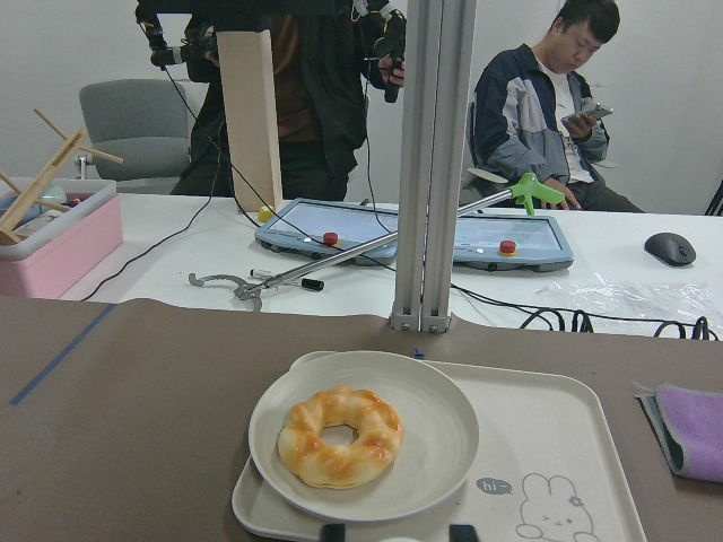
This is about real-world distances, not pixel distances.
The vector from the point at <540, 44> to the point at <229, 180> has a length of 1.3 metres.
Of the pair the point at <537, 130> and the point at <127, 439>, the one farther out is the point at <537, 130>.
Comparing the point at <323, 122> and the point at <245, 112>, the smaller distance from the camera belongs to the point at <245, 112>.
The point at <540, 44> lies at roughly 2.0 metres from the camera.
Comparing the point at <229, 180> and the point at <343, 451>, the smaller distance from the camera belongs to the point at <343, 451>.
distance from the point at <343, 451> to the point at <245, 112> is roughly 0.9 metres
